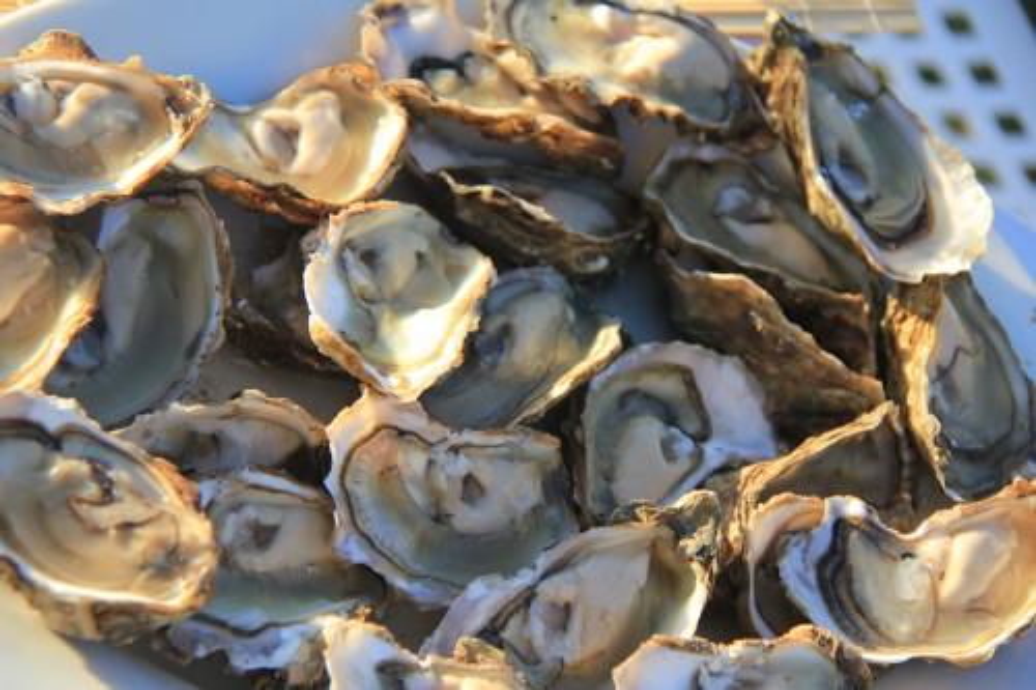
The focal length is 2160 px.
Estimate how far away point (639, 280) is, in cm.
66.6
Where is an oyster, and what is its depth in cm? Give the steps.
Location: (595, 595)
Endpoints: (423, 653), (715, 541)
Size in the image = sqrt((715 - 423)^2 + (653 - 541)^2) = 313 px
Real size ≈ 8.0 cm
Depth = focal length * real size / size in the image = 2160 * 8.0 / 313 = 55.2 cm
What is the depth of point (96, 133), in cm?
58.4
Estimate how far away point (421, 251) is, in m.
0.61
